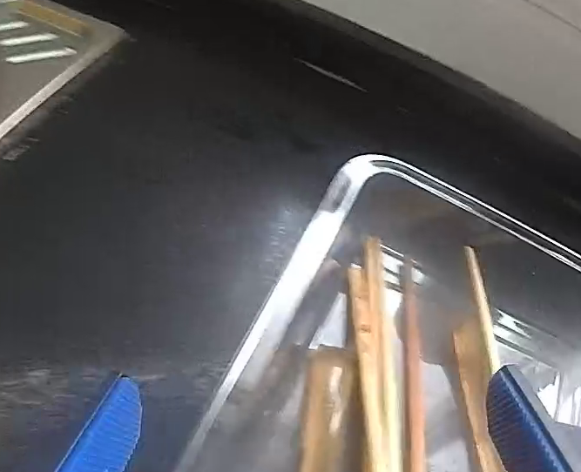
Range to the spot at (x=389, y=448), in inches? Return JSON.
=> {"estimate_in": 8.9}
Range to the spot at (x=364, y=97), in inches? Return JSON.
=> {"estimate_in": 15.0}
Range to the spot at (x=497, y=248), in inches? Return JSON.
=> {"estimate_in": 11.1}
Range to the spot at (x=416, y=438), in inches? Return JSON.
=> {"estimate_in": 9.2}
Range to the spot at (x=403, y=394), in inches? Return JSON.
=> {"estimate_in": 9.8}
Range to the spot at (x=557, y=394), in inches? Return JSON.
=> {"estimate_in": 10.6}
